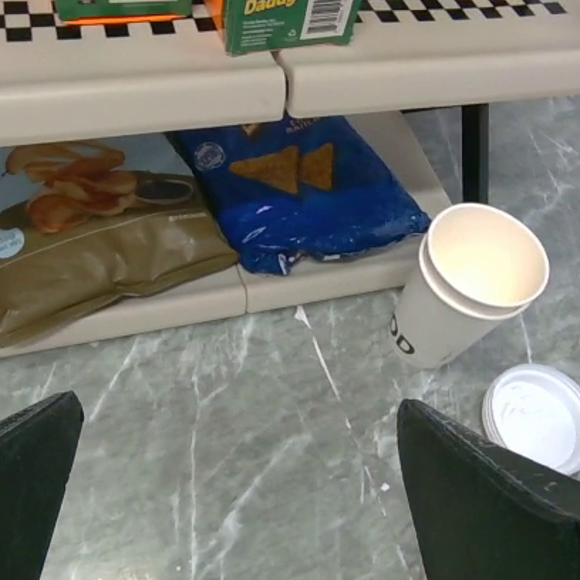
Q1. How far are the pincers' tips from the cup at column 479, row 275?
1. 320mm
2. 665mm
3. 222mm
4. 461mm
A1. 1

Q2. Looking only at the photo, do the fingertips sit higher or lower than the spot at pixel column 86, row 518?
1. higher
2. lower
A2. 1

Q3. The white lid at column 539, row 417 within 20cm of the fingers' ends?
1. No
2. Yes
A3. 1

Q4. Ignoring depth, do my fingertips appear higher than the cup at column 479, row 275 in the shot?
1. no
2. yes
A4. 1

